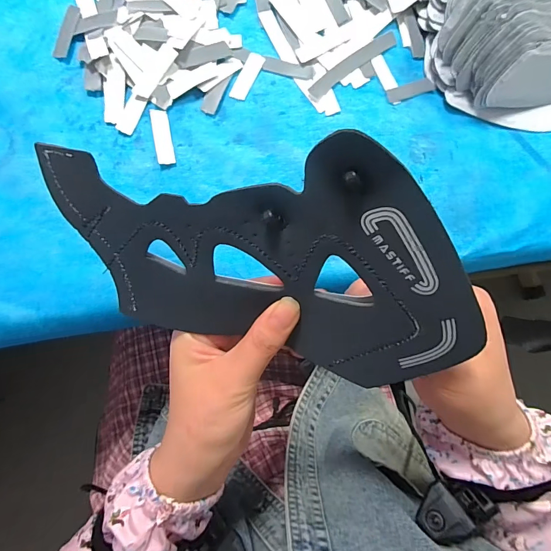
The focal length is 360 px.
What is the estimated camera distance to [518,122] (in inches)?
13.65

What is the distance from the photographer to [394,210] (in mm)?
154

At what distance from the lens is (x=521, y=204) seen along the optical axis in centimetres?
34.1

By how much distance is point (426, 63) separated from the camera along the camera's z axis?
1.094 feet

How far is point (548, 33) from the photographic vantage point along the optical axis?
0.992ft

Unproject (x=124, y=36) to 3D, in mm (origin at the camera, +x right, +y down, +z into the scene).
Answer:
(-119, -188, 270)

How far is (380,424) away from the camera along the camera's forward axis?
411 mm

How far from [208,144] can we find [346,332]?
7.77 inches

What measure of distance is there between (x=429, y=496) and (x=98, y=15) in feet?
1.42

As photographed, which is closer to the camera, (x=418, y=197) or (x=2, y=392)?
(x=418, y=197)

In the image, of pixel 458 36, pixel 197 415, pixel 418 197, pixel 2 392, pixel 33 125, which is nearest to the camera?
pixel 418 197

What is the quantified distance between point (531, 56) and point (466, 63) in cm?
5.2

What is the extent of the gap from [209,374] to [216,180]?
0.17 m

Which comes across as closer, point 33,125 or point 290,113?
point 33,125

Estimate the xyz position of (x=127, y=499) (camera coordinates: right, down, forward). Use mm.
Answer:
(-85, 127, 213)

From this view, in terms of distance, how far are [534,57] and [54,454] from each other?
122.0cm

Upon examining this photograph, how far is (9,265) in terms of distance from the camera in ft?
0.84

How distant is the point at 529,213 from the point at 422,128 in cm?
12.7

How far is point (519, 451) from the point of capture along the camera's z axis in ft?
0.76

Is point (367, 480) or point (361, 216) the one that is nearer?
point (361, 216)

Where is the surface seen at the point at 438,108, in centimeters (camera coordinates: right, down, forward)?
(15.3, -15.8, 33.4)

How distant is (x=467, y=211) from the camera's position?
329 mm

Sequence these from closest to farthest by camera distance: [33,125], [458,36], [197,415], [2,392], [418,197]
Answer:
[418,197] → [197,415] → [33,125] → [458,36] → [2,392]
